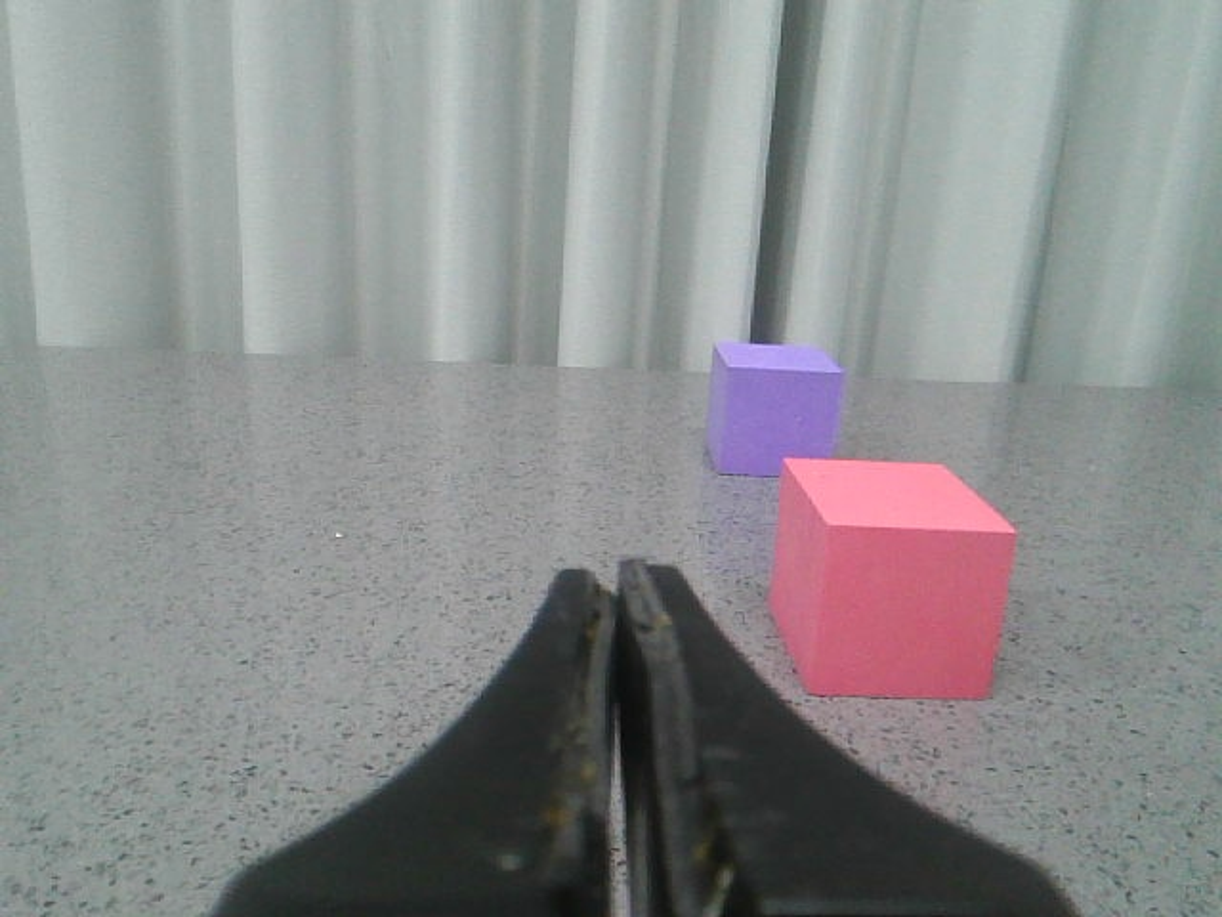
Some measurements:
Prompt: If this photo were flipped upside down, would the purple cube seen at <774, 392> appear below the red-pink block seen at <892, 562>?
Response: yes

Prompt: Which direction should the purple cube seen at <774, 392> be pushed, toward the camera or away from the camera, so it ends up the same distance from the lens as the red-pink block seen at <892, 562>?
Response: toward the camera

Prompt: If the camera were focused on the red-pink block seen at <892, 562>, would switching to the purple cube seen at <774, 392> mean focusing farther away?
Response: yes

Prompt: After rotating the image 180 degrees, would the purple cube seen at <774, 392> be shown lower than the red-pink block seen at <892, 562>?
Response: yes

